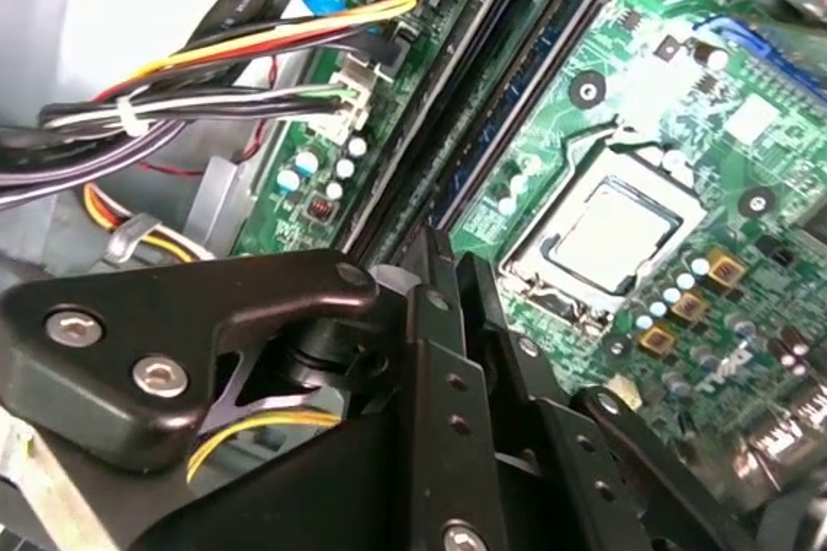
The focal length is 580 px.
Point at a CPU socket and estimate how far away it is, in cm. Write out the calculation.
Location: (615, 219)
Opposite edges: (535, 303), (662, 169)
Apparent size = sqrt((662 - 535)**2 + (303 - 169)**2) = 185 px
Physical size ~ 6.6 cm
Distance = focal length * physical size / apparent size = 580 * 6.6 / 185 = 20.7 cm
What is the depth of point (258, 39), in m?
0.135
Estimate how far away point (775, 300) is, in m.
0.222
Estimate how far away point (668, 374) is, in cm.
24.4
